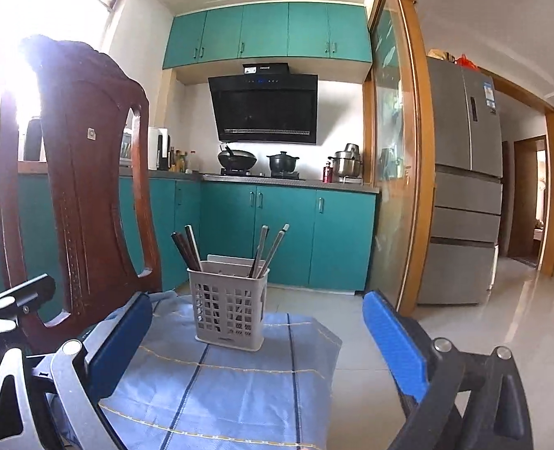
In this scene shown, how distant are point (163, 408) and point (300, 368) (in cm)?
23.6

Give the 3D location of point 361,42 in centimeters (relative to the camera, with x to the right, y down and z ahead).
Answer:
(70.7, -144.1, 156.9)

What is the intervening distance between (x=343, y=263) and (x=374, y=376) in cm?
92.9

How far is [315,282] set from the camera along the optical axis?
1799mm

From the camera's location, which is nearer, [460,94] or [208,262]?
[208,262]

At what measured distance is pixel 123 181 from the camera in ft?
3.17

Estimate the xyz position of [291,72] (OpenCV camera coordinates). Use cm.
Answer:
(14.7, -133.5, 195.1)

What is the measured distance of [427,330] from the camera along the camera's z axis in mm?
1244

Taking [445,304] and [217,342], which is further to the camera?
[445,304]

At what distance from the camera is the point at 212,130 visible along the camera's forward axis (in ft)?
7.35

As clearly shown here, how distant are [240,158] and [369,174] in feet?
3.42

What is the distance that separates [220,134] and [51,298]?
2.26 meters

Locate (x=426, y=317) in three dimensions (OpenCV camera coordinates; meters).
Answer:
(1.007, 0.615, 1.408)

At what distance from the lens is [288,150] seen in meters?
2.19

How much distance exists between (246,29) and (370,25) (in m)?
1.04

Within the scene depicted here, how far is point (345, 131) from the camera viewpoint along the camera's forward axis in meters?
2.13

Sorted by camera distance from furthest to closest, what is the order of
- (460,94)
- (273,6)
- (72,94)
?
(273,6) > (460,94) > (72,94)

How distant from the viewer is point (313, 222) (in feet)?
5.70

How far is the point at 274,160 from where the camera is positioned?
1951 millimetres

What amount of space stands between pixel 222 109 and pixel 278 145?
590 millimetres

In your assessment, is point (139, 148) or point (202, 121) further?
point (202, 121)

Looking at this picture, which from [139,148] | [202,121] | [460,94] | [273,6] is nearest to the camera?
[139,148]

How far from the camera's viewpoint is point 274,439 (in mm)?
235
